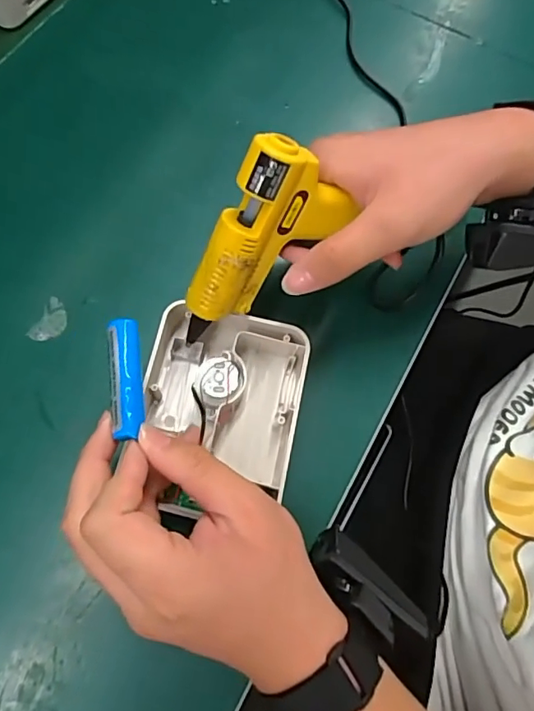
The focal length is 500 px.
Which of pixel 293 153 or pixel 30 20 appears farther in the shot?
pixel 30 20

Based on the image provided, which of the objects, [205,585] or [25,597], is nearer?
[205,585]

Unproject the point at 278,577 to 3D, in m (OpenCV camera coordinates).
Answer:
(0.004, 0.107, 0.266)

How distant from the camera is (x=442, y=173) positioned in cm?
26.6

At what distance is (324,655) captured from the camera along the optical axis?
0.27 meters

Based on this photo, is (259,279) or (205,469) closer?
(205,469)

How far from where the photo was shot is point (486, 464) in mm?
405

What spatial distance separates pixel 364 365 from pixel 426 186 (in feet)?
0.48

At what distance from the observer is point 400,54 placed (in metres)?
0.47

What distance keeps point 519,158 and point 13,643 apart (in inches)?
15.77

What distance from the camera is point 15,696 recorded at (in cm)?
30.3

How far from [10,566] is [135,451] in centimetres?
14.0

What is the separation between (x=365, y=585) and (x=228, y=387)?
0.441 feet

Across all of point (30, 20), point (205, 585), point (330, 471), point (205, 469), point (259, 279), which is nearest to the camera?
point (205, 585)

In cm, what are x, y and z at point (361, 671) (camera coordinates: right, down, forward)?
(4.4, 15.1, 27.5)

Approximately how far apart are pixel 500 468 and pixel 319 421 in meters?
0.14

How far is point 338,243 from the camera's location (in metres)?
0.27

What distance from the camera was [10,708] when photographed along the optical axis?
30.1cm

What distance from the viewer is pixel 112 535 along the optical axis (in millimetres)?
223

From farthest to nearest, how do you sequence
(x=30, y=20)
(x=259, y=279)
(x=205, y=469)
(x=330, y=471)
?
(x=30, y=20) > (x=330, y=471) > (x=259, y=279) > (x=205, y=469)

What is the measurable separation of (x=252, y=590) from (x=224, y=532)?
0.03 meters

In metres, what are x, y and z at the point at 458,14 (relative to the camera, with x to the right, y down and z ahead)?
(0.187, -0.335, 0.471)

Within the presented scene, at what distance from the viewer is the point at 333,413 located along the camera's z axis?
1.221ft
